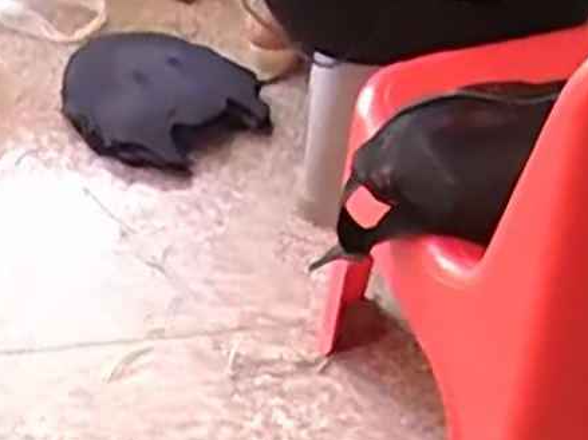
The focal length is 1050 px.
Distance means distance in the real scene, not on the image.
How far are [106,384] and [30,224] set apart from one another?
0.863 feet

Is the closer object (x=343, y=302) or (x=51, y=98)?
(x=343, y=302)

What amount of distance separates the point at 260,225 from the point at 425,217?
18.81 inches

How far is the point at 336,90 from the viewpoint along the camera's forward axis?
110.6 cm

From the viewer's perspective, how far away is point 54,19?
1567mm

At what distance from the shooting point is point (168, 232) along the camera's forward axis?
1.226 metres

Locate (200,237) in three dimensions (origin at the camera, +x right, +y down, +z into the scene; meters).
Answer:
(-0.107, 0.020, 1.222)

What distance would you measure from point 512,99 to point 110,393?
20.40 inches

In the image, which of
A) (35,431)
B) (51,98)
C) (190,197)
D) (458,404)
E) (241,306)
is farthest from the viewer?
(51,98)

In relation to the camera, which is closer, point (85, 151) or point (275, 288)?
point (275, 288)

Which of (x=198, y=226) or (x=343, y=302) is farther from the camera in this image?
(x=198, y=226)

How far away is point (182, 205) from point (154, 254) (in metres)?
0.084

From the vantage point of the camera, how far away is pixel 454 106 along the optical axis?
75.4cm

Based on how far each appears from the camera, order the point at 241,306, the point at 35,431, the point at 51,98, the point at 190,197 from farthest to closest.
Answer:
the point at 51,98, the point at 190,197, the point at 241,306, the point at 35,431

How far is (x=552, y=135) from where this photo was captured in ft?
1.929

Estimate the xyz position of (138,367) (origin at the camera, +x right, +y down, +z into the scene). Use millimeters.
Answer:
(-157, 149, 1084)

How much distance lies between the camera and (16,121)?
4.616 ft

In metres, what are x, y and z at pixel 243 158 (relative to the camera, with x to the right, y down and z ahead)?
(-0.063, -0.077, 1.316)

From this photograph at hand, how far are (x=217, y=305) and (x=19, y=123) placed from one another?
1.431ft

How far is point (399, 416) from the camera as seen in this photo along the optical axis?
3.369 ft

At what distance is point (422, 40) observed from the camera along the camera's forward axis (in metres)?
1.099

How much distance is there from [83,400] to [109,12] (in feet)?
2.434

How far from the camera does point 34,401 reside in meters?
1.056
